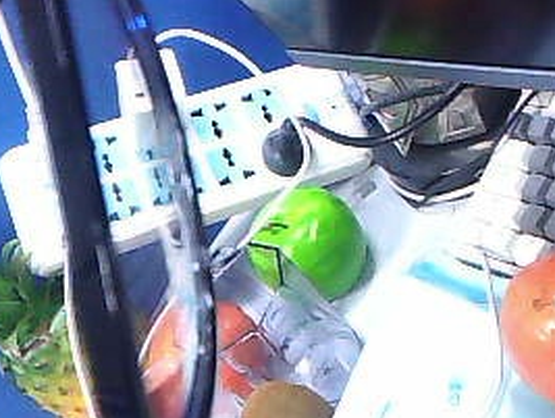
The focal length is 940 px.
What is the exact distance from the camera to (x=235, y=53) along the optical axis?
75.3 centimetres

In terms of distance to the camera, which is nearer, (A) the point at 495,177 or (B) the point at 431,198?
(A) the point at 495,177

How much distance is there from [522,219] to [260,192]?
21.8 centimetres

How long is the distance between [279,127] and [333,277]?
0.433 ft

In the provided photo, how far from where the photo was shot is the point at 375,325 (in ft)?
1.938

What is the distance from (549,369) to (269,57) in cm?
45.1

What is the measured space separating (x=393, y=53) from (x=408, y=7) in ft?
0.193

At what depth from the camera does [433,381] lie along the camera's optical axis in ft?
1.751

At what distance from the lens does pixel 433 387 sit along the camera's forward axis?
1.745ft

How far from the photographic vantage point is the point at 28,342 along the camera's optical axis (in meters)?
0.671

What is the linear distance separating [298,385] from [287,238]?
0.106m

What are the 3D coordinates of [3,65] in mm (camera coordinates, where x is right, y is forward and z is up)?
(-203, 694, 106)

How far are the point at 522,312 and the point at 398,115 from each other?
0.737 ft

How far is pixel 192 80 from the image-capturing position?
780 mm

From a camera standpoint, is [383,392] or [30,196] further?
[30,196]

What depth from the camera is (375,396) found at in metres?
0.558

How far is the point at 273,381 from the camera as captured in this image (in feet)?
1.925

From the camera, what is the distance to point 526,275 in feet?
1.538

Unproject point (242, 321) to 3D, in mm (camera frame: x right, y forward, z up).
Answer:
(-24, 659, -77)

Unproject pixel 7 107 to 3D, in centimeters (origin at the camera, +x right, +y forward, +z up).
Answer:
(-20.2, 70.3, 7.6)
